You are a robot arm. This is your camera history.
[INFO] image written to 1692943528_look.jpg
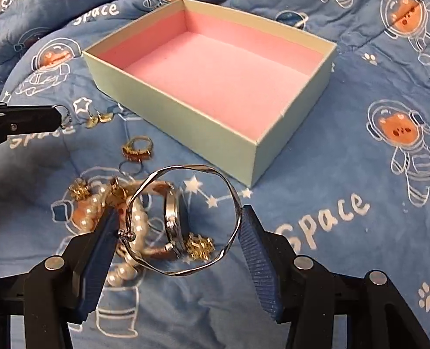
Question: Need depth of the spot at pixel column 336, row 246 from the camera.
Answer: 16.0 cm

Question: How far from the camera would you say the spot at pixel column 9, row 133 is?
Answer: 14.0 cm

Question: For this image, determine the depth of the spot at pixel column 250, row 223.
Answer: 10.6 cm

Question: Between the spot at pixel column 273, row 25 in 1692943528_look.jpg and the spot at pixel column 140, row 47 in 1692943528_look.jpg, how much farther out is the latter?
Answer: 3.9 cm

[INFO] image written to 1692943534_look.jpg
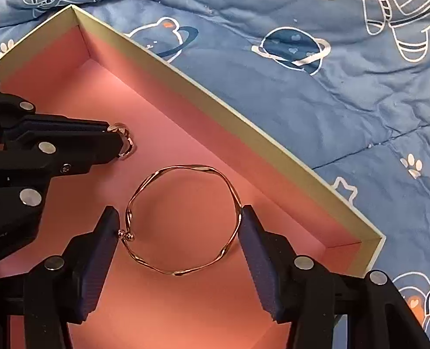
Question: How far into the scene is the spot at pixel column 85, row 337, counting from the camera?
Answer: 11.0 cm

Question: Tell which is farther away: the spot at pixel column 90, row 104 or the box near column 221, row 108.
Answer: the spot at pixel column 90, row 104

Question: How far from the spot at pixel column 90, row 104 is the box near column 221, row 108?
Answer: 9.2 cm

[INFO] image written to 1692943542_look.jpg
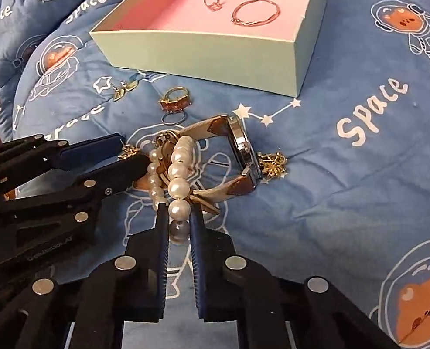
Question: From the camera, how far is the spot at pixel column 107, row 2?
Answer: 30.2 cm

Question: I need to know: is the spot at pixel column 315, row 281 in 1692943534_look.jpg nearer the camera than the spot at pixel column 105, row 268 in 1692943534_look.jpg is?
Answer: yes

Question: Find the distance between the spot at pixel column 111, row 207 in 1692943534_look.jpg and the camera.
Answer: 11.2 cm

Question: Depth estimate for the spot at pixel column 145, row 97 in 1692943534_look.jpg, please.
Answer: 14.9 cm

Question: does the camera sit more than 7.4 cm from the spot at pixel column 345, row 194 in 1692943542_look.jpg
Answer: yes

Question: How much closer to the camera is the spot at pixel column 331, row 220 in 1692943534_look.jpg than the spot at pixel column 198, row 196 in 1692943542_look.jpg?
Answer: 3.7 cm

